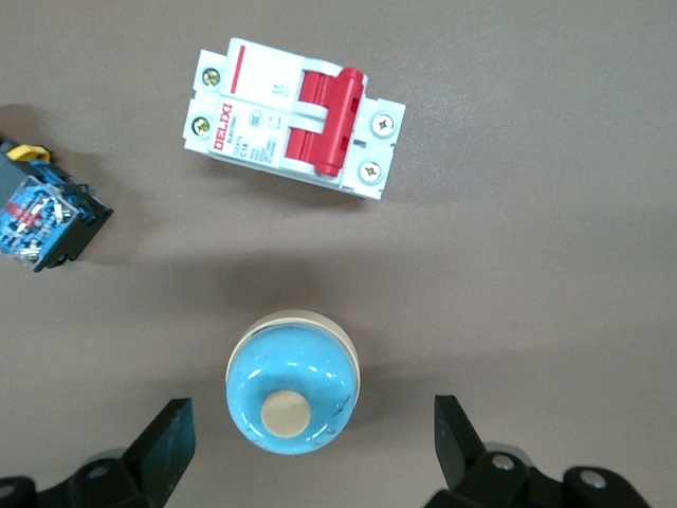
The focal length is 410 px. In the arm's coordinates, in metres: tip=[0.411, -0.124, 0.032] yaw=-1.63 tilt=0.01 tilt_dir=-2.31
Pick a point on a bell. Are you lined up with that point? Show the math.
Bell: at (293, 381)
Going straight down, the gripper lands at: (314, 399)
Error right in the picture ≈ -0.008 m
Error up in the picture ≈ 0.008 m
Picture right, in the arm's axes = (cos(yaw), sin(yaw)) = (cos(-1.63), sin(-1.63)) = (-0.059, -0.998)
Picture up, in the arm's axes = (-sin(yaw), cos(yaw)) = (0.998, -0.059)
Move = error right × picture right + error up × picture up = -0.008 × (-0.059, -0.998) + 0.008 × (0.998, -0.059) = (0.008, 0.008) m
Goal = tip + move = (0.411, -0.124) + (0.008, 0.008) = (0.419, -0.116) m
Distance to move = √(0.008² + 0.008²) = 0.011 m
Lined up (within 0.02 m)? 0.011 < 0.02, so yes
